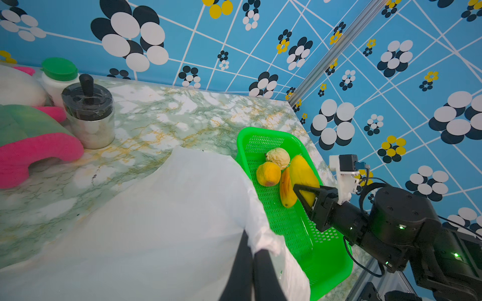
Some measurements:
[request] How wide is the yellow fruit at (268, 172), so I know how far to open the claw, in cm? Round it. Leave out the unit.
[reply] 7
